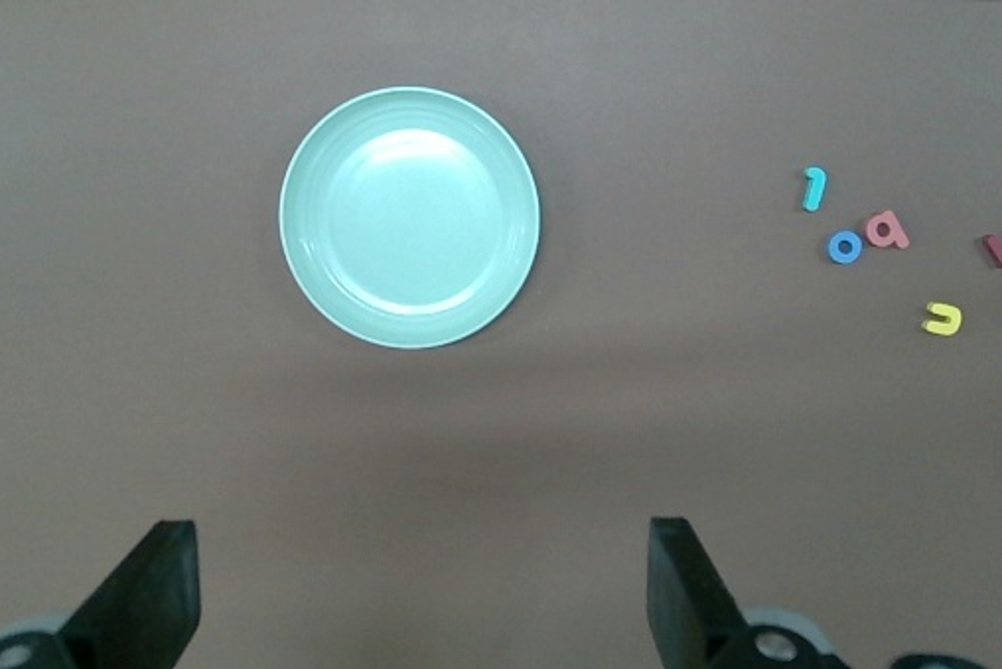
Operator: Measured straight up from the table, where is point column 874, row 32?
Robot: It's 0.0 cm up.
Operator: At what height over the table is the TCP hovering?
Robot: The tips are 44.1 cm up.
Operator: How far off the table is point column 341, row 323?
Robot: Its height is 2.1 cm.
